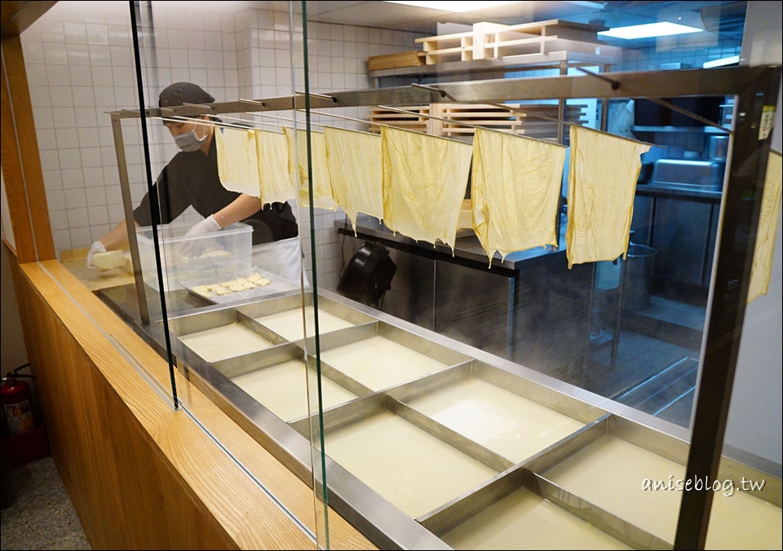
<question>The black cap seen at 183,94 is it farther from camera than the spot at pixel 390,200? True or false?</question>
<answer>True.</answer>
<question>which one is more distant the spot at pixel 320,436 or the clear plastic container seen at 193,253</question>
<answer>The clear plastic container seen at 193,253 sits farther back.</answer>
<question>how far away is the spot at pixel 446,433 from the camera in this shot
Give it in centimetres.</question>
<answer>196 centimetres.</answer>
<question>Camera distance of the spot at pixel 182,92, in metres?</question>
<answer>Depth: 2.90 metres.</answer>
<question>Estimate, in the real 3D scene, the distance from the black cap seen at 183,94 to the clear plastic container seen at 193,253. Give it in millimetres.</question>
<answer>Roughly 671 millimetres.</answer>
